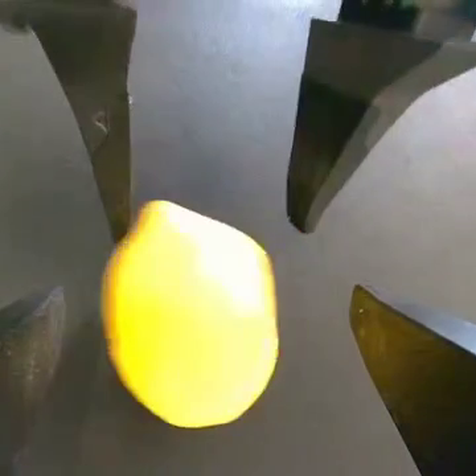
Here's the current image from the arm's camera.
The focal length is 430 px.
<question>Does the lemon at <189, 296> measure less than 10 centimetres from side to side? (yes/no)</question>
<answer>Yes</answer>
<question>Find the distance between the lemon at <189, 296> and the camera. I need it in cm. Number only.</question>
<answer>11</answer>
